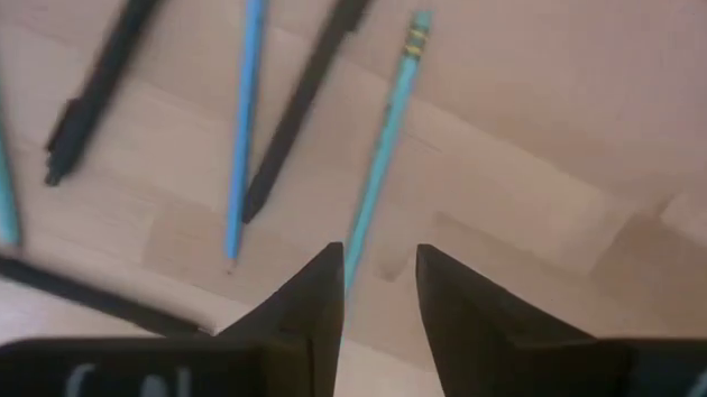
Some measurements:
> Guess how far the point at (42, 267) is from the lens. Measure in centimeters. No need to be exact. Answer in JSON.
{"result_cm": 20}
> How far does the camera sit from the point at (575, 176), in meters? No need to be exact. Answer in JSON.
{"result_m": 0.19}
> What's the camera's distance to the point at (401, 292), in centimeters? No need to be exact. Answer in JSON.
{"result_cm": 21}
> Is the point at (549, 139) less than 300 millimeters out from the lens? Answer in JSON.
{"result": true}
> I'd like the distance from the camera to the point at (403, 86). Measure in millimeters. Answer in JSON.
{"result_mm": 166}
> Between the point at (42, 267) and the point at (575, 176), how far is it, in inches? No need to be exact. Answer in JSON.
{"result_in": 11}
